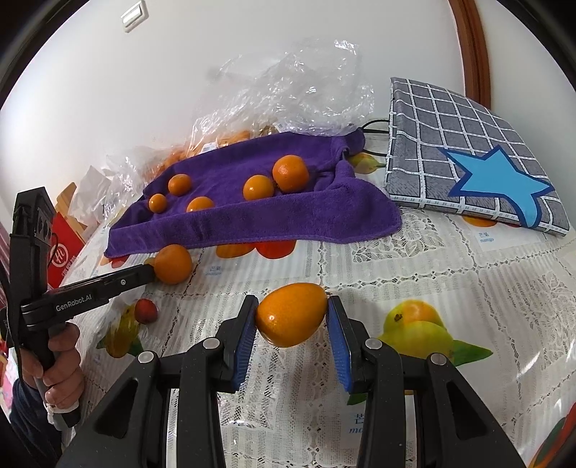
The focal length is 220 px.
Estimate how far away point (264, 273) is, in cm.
17.9
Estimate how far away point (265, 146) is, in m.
0.34
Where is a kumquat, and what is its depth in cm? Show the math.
Position in the image: (291, 314)
Endpoints: (280, 287), (306, 340)
Apparent span = sqrt((306 - 280)**2 + (340 - 287)**2) = 59 px
Real span ~ 3.0 cm
Distance from the camera = focal length * real span / apparent span = 220 * 3.0 / 59 = 11.2 cm
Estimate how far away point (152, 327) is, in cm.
16.1
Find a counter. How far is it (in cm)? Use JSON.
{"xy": [413, 273], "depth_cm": 14.1}
